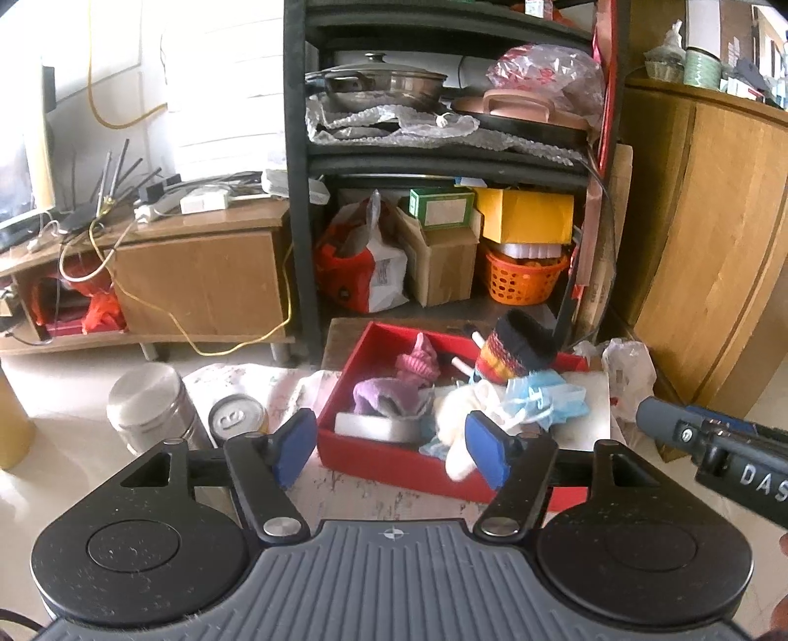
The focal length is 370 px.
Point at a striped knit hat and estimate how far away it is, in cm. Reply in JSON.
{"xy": [512, 353], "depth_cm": 32.0}
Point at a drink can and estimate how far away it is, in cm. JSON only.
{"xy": [236, 420], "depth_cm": 28.0}
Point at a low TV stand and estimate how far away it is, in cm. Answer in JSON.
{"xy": [196, 277], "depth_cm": 65.8}
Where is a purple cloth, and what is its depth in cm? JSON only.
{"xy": [379, 394], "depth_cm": 30.5}
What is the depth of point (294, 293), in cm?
73.0
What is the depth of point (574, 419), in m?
0.318
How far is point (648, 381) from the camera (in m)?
0.584
